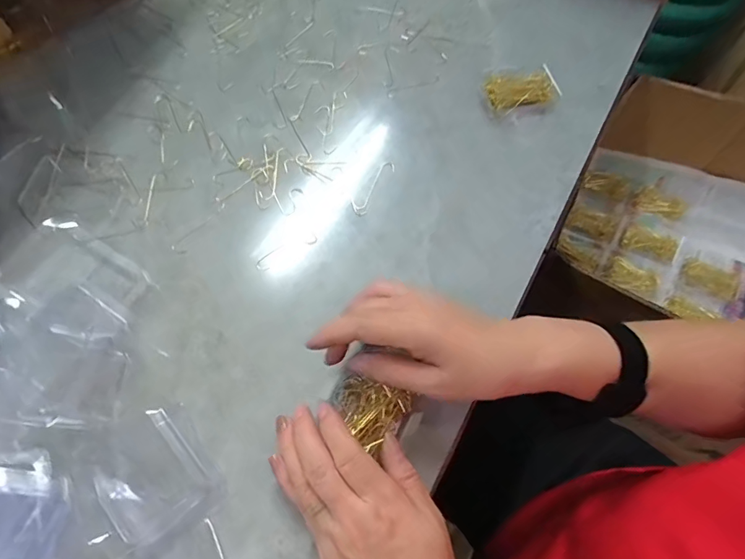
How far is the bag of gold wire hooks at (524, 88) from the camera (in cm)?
46.7
